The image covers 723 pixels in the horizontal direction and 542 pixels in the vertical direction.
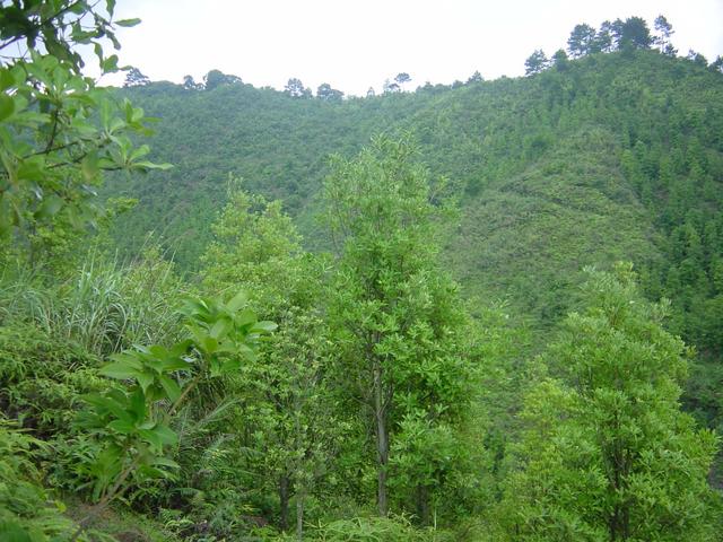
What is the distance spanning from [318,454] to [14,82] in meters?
4.18

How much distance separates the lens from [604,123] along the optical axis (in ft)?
156

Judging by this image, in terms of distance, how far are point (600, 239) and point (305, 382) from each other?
3226 cm

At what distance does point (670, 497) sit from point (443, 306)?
3405mm

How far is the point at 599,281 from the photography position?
7.48 metres

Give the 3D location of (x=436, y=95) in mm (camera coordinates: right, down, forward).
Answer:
(9378, -21929, 68250)

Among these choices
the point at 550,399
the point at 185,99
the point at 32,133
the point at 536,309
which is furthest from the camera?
the point at 185,99

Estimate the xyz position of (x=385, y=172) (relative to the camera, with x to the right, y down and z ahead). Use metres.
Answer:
(0.31, -1.27, 7.03)

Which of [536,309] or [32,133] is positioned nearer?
[32,133]

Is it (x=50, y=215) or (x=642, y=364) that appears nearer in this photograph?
(x=50, y=215)

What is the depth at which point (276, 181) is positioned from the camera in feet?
172

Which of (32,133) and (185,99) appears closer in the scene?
(32,133)

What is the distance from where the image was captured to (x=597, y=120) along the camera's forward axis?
48.2 m

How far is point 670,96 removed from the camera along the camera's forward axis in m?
49.7

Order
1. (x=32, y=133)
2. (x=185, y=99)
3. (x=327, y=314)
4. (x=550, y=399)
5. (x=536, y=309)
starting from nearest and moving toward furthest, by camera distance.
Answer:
(x=32, y=133), (x=327, y=314), (x=550, y=399), (x=536, y=309), (x=185, y=99)

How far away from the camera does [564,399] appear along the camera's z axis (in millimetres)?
7543

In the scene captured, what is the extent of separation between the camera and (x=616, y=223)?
116 feet

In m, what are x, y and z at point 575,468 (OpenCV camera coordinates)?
(2.73, 2.52, 6.98)

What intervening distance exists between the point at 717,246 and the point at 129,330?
1460 inches

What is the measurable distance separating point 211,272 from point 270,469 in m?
7.99

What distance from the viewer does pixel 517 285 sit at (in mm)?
30750

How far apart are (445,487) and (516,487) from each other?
368cm

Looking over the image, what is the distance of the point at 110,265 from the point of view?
518 cm
